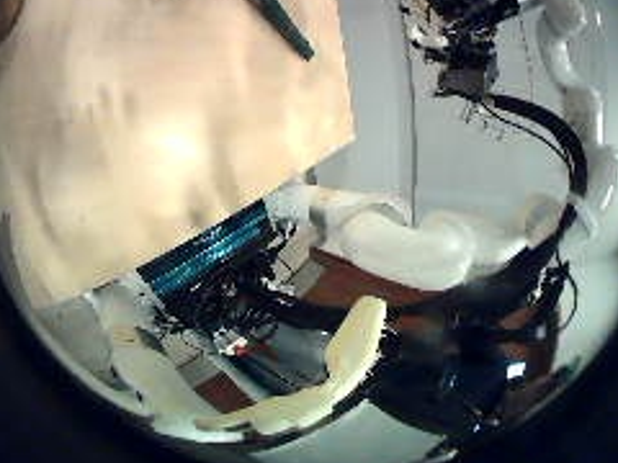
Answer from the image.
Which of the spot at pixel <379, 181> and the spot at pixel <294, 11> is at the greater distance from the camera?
spot at pixel <379, 181>
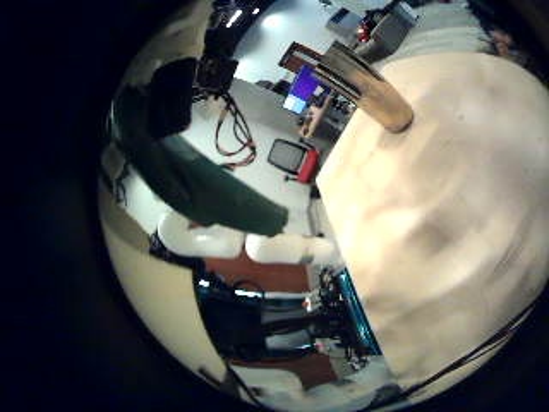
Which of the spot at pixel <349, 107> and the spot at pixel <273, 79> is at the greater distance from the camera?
spot at pixel <273, 79>
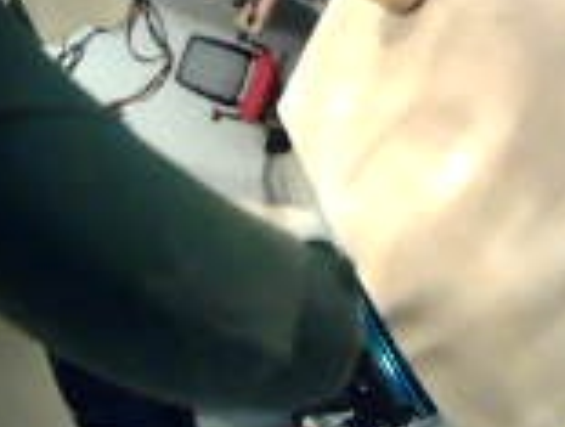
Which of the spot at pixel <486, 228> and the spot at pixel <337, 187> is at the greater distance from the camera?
spot at pixel <337, 187>
